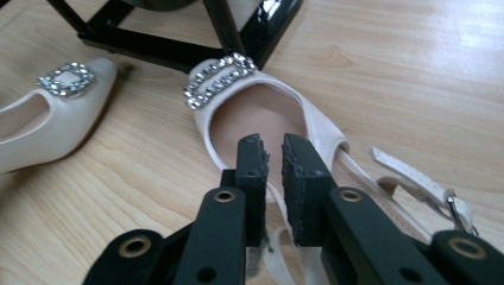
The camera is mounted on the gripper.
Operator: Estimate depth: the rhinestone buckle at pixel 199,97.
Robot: 0.182m
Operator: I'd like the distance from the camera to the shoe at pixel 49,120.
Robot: 0.221m
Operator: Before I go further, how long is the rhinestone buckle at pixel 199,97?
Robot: 0.055m
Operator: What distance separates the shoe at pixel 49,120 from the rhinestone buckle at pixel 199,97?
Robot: 0.143m
